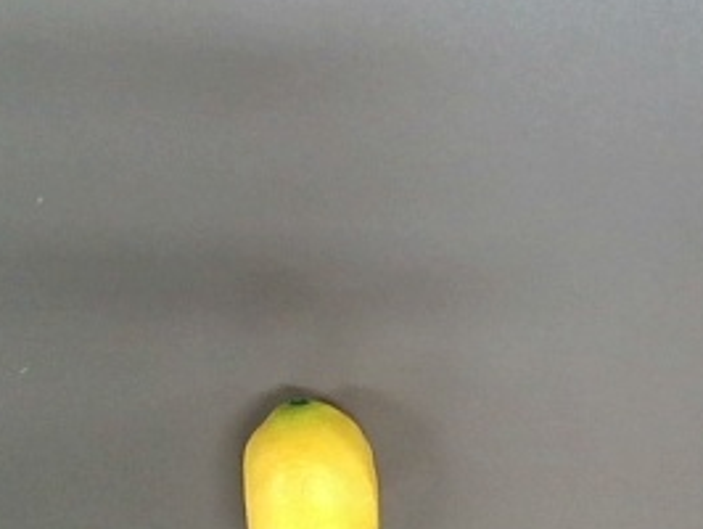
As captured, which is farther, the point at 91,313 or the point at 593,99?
the point at 91,313

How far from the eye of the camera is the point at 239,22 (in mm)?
466

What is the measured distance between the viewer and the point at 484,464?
1.689ft

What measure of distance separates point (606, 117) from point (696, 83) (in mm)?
45

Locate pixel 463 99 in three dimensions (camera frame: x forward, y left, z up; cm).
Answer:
(46.7, -5.2, 7.6)

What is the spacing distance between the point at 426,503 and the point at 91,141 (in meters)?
0.237

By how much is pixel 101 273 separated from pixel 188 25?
0.403 feet

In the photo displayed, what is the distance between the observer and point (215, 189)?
0.488 m

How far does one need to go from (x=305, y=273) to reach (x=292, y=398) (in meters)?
0.063

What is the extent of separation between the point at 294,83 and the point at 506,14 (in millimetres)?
100

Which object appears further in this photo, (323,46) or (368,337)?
(368,337)

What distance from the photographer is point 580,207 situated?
1.560 feet

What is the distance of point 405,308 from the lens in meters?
0.496

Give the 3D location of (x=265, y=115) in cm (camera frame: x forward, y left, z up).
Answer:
(47.7, 3.7, 6.8)

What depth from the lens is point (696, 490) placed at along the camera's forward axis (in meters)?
0.510

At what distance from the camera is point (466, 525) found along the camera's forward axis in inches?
20.64

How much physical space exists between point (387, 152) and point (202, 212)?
0.090 metres

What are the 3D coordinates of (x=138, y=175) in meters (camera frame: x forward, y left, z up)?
(0.489, 0.094, 0.041)

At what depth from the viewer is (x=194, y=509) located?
53.2 centimetres

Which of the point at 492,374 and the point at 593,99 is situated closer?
the point at 593,99

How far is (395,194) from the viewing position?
481 mm
